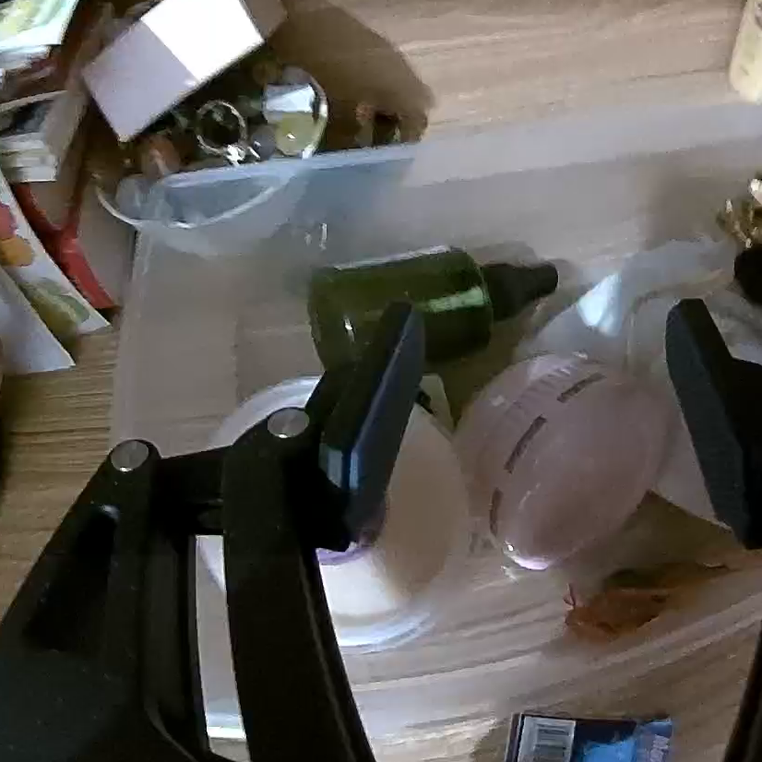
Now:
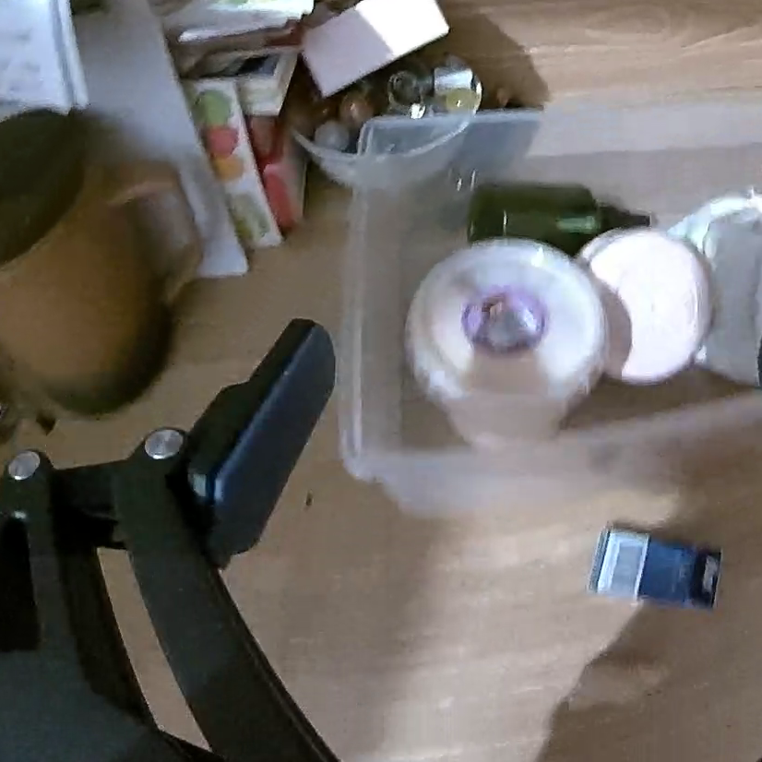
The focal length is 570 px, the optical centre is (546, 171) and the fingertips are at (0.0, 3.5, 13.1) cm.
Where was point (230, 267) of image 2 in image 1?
[52, 363]
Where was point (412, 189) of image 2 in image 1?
[244, 253]
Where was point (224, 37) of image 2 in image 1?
out of view
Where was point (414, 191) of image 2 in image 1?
[248, 255]
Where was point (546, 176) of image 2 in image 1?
[413, 228]
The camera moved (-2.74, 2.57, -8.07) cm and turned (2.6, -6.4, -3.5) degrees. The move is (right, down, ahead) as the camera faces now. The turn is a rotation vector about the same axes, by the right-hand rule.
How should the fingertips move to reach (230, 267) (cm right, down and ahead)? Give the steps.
Match in image 1: (52, 363)
Lens distortion: too large to triangulate
Estimated depth ≈ 26.0 cm
Right of the camera ≈ -16.4 cm
Down from the camera ≈ 4.9 cm
From the fingertips = (right, down, depth) - fingertips = (-16.4, 4.9, 26.0) - (0.0, 3.5, 13.1) = (-16.4, 1.4, 12.9) cm
Would the fingertips close on that exact spot? no
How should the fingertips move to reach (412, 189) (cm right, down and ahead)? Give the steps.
Match in image 1: (244, 253)
Lens distortion: too large to triangulate
Estimated depth ≈ 28.4 cm
Right of the camera = (x - centre x) × depth / focal length = (412 - 546) × 28.4 / 570 = -6.7 cm
Down from the camera = (y - centre y) × depth / focal length = (189 - 171) × 28.4 / 570 = 0.9 cm
From the fingertips = (right, down, depth) - fingertips = (-6.7, 0.9, 28.4) - (0.0, 3.5, 13.1) = (-6.7, -2.6, 15.3) cm
Would the fingertips close on that exact spot? no
